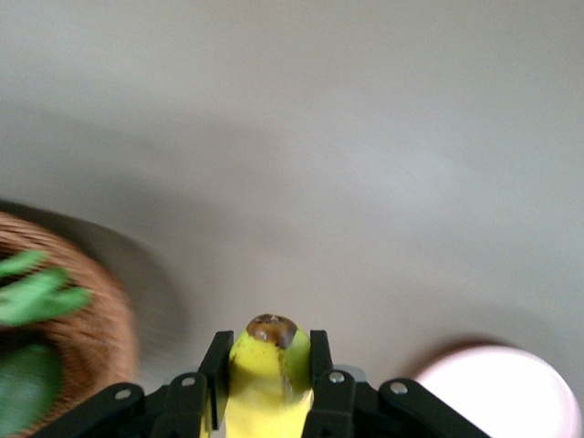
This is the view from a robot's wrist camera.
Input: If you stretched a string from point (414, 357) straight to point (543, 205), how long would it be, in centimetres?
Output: Estimated: 20.5 cm.
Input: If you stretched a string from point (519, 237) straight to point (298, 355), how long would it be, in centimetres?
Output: Estimated: 31.8 cm.
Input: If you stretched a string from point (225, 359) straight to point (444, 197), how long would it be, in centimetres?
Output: Estimated: 28.2 cm.
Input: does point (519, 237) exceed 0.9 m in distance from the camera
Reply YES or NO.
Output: NO
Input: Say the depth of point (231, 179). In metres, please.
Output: 0.338 m, roughly.
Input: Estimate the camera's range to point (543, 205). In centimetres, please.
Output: Looks like 35.0 cm.
